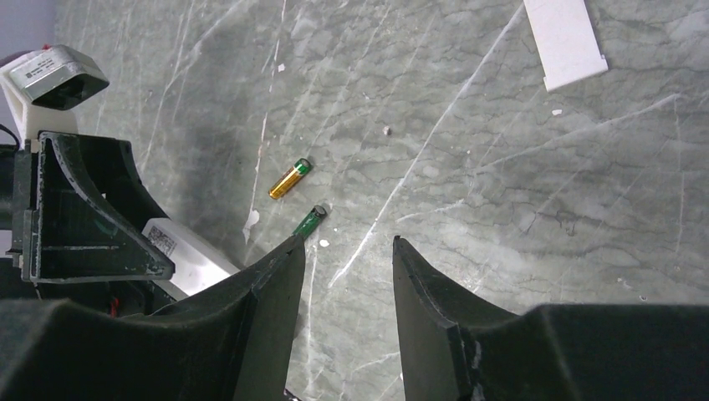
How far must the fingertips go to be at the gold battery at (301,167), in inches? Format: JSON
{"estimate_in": 5.2}
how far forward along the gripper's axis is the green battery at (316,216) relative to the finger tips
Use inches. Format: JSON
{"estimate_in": 3.1}
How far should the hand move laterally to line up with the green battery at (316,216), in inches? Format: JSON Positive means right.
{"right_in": -1.1}
